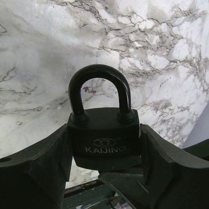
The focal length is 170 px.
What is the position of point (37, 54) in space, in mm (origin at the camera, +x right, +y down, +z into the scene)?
(-73, -54, 189)

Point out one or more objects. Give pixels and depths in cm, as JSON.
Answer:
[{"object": "held padlock", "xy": [104, 139], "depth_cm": 12.0}]

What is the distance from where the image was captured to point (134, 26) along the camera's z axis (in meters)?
0.251

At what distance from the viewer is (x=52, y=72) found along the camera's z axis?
0.209 meters

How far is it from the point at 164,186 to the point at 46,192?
0.184 feet

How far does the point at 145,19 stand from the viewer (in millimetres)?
257

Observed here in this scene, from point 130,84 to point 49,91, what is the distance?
0.482 feet

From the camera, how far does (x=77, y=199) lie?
38.4 cm

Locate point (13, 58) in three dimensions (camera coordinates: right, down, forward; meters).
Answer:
(-0.092, -0.046, 0.177)

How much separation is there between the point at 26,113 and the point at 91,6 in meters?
0.149

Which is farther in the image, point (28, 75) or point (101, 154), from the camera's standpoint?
point (28, 75)

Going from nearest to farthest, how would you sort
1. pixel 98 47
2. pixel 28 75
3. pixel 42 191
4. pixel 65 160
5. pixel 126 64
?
pixel 42 191 → pixel 65 160 → pixel 28 75 → pixel 98 47 → pixel 126 64

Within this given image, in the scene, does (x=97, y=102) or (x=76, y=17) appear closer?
(x=76, y=17)

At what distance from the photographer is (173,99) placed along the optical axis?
1.453 feet

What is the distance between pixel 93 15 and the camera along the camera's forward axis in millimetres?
206

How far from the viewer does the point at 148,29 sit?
10.69 inches

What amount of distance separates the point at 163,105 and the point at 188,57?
0.129 m

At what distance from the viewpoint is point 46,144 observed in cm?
9.7
